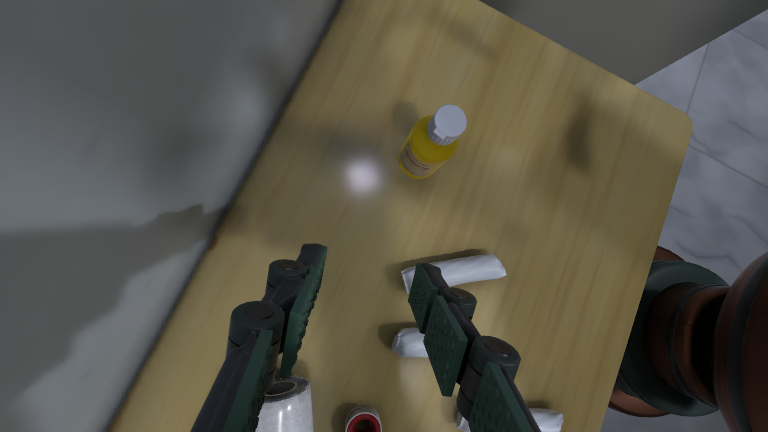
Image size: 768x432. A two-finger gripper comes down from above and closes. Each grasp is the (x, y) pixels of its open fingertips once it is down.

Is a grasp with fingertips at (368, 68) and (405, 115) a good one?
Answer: No

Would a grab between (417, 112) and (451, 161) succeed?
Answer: Yes

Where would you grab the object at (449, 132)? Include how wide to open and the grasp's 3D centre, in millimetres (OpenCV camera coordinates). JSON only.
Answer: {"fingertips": [[409, 116], [460, 160]], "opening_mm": 56, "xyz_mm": [43, -65, 279]}

